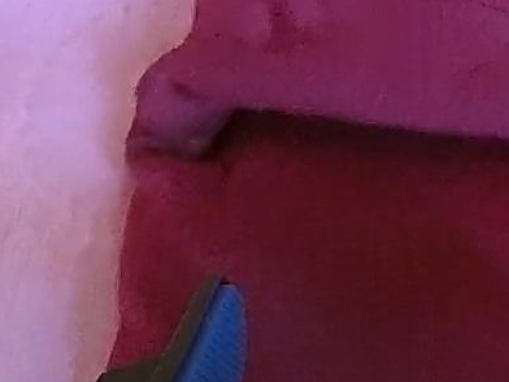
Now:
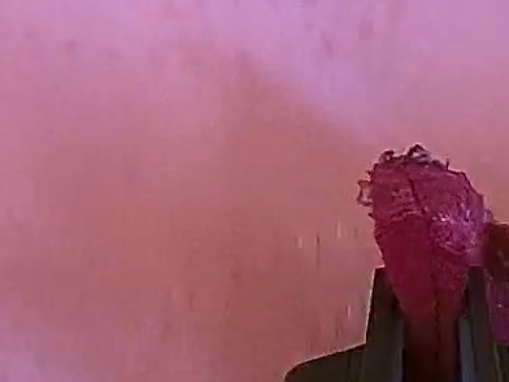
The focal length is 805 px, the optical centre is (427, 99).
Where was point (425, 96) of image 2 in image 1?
out of view
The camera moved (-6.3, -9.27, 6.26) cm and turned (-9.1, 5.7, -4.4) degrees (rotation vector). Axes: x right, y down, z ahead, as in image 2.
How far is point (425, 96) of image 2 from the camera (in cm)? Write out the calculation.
Match in image 1: out of view, so can't triangulate
Estimated depth ≈ 18.1 cm
